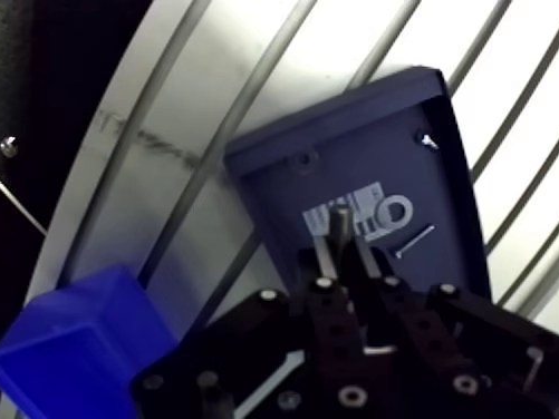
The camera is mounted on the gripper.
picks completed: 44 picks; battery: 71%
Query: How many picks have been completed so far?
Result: 44 picks have been completed.
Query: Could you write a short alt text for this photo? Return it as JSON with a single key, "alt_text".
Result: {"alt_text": "A dark gripper over a shallow dark tray with small metal hardware on a pale slatted surface, beside a bright blue container"}
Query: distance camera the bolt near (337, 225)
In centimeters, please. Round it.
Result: 17 centimetres
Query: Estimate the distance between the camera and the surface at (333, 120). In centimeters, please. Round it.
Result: 21 centimetres
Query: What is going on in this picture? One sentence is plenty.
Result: A black gripper reaches over a shallow dark tray holding a few small metal parts, which sits on a pale slatted surface near a bright blue container.
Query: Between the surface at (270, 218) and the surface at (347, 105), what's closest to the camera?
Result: the surface at (347, 105)
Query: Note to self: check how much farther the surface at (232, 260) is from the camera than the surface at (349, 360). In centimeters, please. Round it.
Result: 18 centimetres
